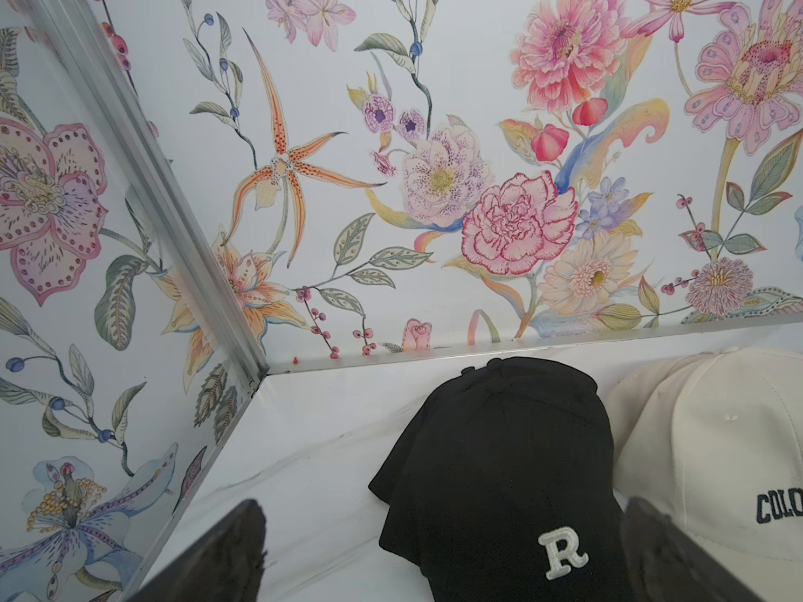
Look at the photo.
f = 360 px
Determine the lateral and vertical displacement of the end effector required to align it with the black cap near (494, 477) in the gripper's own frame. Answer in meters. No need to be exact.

right by 0.03 m; down by 0.12 m

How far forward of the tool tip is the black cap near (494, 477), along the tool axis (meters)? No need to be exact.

about 0.11 m

